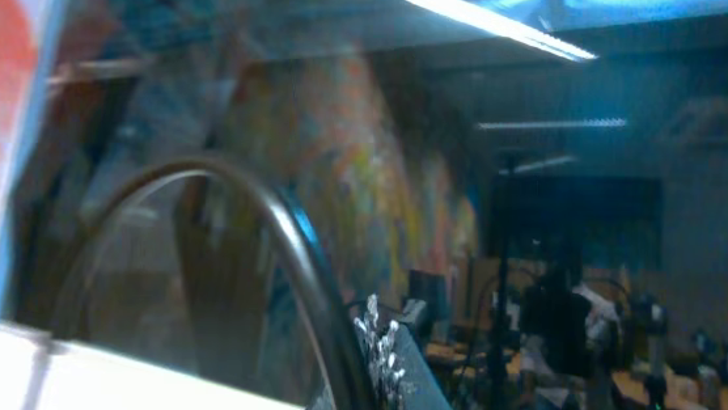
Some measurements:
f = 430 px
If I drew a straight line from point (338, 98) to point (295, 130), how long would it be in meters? 0.30 meters
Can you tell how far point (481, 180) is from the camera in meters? 2.92 meters
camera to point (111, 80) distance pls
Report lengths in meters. 1.06 meters
